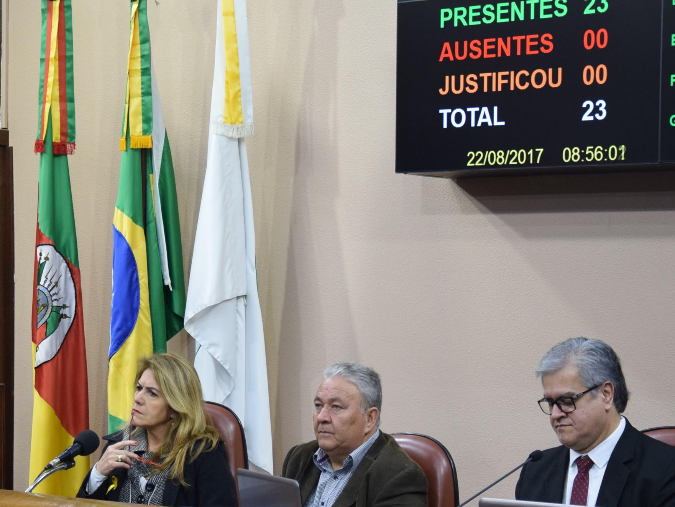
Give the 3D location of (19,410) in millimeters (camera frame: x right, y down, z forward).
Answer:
(-1436, 709, 4890)

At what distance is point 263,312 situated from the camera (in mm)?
4188

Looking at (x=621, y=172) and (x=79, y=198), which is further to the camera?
(x=79, y=198)

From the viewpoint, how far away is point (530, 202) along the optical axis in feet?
12.0

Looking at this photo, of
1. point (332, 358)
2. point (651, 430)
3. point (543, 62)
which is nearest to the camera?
point (651, 430)

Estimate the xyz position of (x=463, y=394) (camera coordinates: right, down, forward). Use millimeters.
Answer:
(427, 477, 3755)

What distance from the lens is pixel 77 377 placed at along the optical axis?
4.22 m

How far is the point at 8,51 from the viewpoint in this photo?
16.2 feet

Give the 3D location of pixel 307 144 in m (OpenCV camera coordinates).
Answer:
(-0.11, -0.40, 4.11)

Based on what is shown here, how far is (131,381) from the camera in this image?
161 inches

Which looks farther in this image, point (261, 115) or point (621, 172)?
point (261, 115)

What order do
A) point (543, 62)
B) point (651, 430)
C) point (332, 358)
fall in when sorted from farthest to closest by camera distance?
point (332, 358) → point (543, 62) → point (651, 430)

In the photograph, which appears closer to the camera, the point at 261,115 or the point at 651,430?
the point at 651,430

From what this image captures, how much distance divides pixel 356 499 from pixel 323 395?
12.0 inches

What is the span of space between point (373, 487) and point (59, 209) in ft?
6.83

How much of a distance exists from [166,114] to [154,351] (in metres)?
0.99

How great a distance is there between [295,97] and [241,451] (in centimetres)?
149

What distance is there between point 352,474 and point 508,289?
1142 mm

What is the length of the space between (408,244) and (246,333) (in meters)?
0.67

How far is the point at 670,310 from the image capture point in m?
3.44

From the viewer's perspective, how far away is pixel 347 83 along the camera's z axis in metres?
4.04

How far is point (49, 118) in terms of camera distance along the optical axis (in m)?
4.20

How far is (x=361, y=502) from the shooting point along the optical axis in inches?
107
